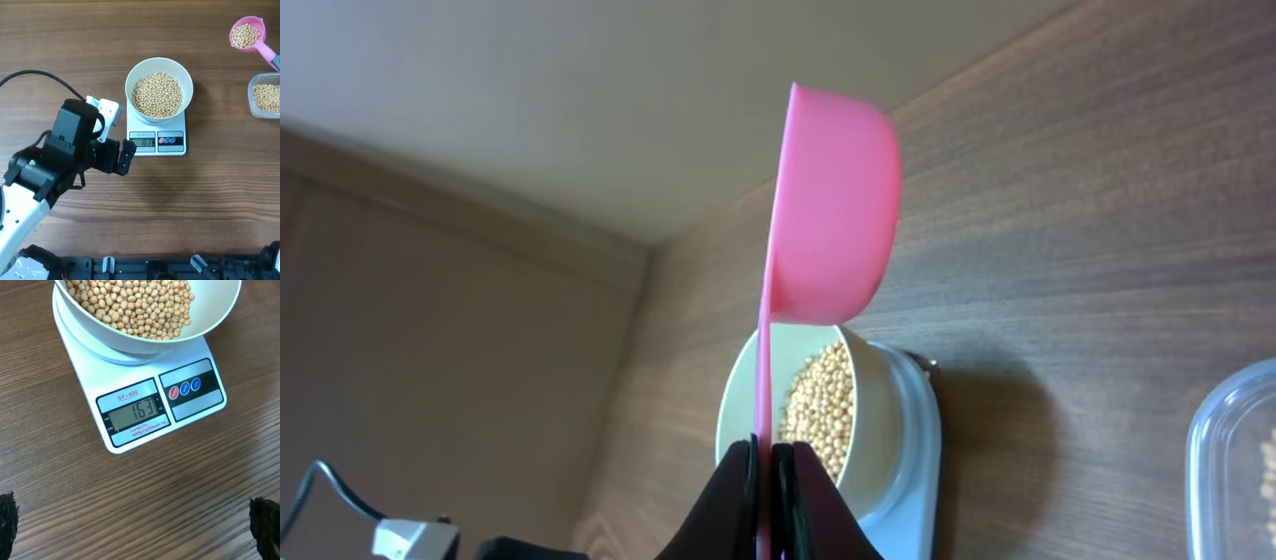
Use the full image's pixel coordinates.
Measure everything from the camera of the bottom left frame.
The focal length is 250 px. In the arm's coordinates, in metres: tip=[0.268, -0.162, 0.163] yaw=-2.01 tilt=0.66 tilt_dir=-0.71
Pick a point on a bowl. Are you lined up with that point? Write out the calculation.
Bowl: at (217, 311)
Going straight down, the gripper lands at: (104, 482)
Gap right in the image: about 0.087 m
Gap up in the image: about 0.151 m
Image right, in the arm's axes = (cos(yaw), sin(yaw)) = (cos(-2.01), sin(-2.01)) = (-0.425, -0.905)
Image up, in the arm's axes = (-sin(yaw), cos(yaw)) = (0.905, -0.425)
Move = gap right * image right + gap up * image up = 0.087 * (-0.425, -0.905) + 0.151 * (0.905, -0.425) = (0.100, -0.143) m
Goal = tip + move = (0.268, -0.162) + (0.100, -0.143) = (0.368, -0.305) m
Length of the move = sqrt(0.100^2 + (-0.143)^2) = 0.174 m
Lined up (within 0.02 m)? 0.174 >= 0.02, so no
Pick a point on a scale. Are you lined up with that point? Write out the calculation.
Scale: at (158, 403)
Going straight down, the gripper lands at: (104, 482)
Gap right in the image: about 0.053 m
Gap up in the image: about 0.083 m
Image right, in the arm's axes = (cos(yaw), sin(yaw)) = (cos(-2.01), sin(-2.01)) = (-0.425, -0.905)
Image up, in the arm's axes = (-sin(yaw), cos(yaw)) = (0.905, -0.425)
Move = gap right * image right + gap up * image up = 0.053 * (-0.425, -0.905) + 0.083 * (0.905, -0.425) = (0.053, -0.083) m
Goal = tip + move = (0.268, -0.162) + (0.053, -0.083) = (0.321, -0.245) m
Length of the move = sqrt(0.053^2 + (-0.083)^2) = 0.098 m
Lined up (within 0.02 m)? 0.098 >= 0.02, so no
